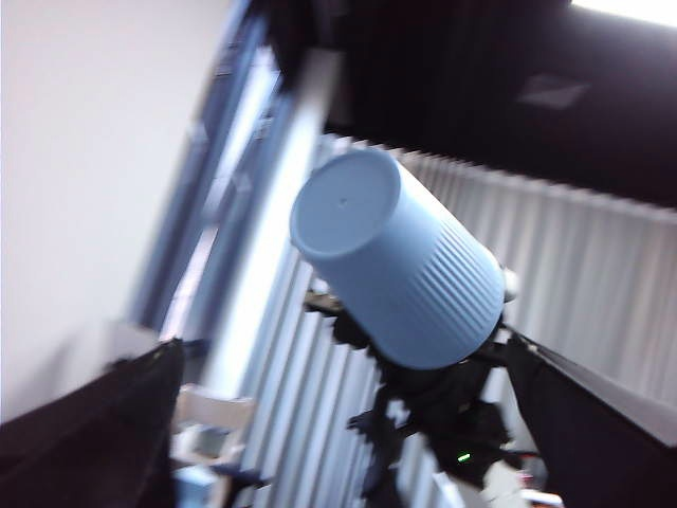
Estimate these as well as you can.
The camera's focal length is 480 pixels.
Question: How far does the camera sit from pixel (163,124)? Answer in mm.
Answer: 1432

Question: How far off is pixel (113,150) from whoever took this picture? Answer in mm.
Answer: 1243

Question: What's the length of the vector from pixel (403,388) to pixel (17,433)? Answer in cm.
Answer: 37

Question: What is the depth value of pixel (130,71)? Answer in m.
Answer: 1.26

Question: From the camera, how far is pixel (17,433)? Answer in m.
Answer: 0.08

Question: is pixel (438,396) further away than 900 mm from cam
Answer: nope

